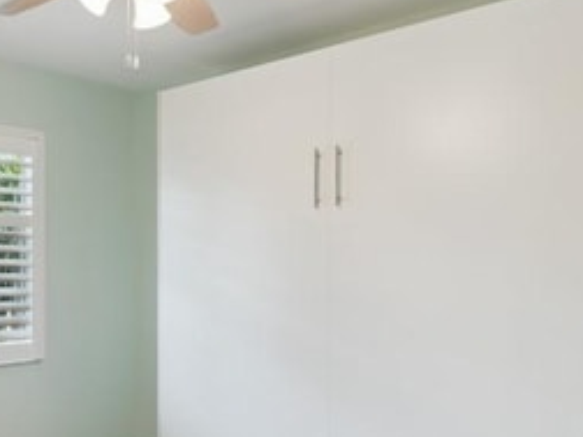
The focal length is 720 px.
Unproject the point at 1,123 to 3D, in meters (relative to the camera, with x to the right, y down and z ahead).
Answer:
(-1.61, -0.54, 3.84)

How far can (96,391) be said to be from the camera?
4358 millimetres

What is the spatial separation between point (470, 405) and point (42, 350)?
233 centimetres

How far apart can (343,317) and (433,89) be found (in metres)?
1.00

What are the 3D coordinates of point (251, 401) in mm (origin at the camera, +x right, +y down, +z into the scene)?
(-203, 894, 3524)

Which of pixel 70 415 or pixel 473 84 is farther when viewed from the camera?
pixel 70 415

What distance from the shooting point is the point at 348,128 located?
10.9ft

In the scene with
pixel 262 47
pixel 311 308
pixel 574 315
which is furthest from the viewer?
pixel 262 47

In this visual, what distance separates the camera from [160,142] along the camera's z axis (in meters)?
3.94

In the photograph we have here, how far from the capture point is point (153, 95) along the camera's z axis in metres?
4.72

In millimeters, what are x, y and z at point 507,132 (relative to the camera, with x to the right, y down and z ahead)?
(753, -301, 2954)

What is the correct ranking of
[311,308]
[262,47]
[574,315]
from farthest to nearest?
[262,47], [311,308], [574,315]

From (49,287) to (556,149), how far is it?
8.73ft

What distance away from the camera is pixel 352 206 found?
3.28 meters

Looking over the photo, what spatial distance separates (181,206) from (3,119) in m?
1.13

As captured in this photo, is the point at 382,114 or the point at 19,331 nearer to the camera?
the point at 382,114

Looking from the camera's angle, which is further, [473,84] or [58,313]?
[58,313]

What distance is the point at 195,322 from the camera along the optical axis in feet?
12.3

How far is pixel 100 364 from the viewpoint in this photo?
441 centimetres

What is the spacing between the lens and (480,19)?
3.05 m

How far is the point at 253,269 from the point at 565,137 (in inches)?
55.5

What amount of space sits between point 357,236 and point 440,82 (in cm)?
69

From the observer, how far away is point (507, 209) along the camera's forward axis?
2.93m
